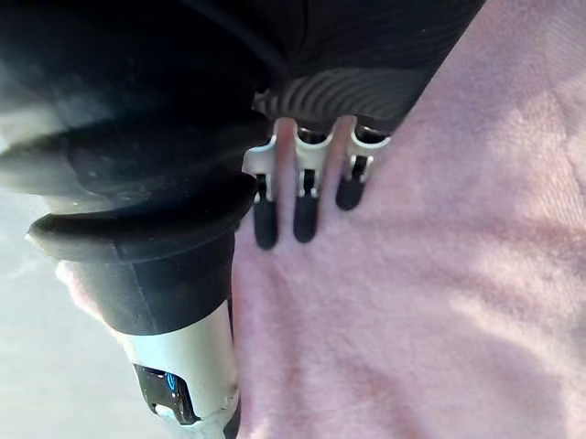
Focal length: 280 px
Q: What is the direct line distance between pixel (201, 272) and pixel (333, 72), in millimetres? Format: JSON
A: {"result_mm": 63}
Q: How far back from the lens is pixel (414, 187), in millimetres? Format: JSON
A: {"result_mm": 170}
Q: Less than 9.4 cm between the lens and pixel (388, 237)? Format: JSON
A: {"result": false}
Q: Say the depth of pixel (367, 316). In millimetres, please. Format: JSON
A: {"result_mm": 184}
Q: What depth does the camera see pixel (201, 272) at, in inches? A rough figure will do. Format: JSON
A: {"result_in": 3}
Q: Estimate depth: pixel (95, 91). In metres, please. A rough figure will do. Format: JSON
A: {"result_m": 0.04}
